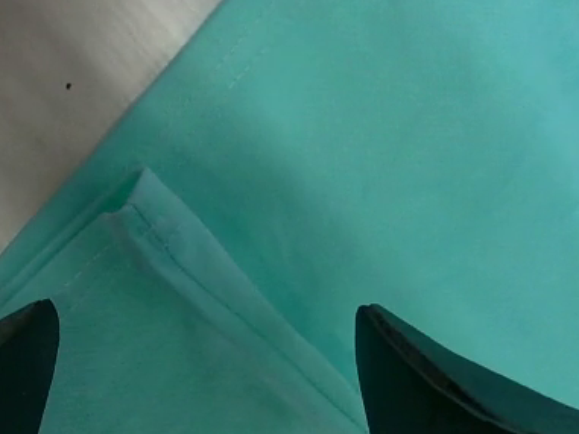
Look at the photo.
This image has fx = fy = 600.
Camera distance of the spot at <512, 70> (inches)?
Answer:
8 inches
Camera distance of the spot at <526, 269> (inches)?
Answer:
8 inches
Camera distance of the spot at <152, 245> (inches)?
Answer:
7 inches
